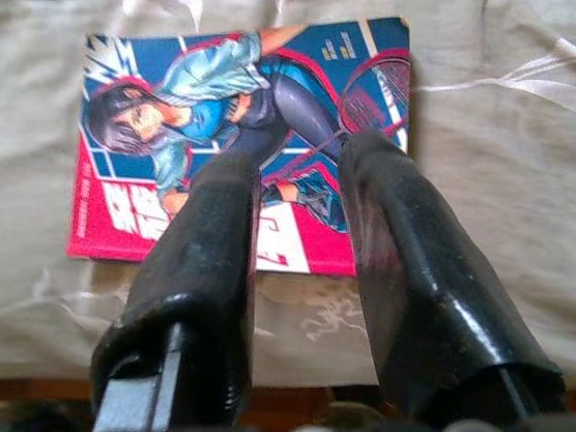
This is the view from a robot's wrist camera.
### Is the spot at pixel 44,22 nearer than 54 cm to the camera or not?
Yep

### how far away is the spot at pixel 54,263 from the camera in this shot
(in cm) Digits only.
28.0

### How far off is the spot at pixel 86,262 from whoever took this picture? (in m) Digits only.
0.275

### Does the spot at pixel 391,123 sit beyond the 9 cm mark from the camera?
Yep

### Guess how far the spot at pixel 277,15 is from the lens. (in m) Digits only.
0.262

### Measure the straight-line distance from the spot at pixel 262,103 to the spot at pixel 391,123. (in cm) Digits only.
7.7

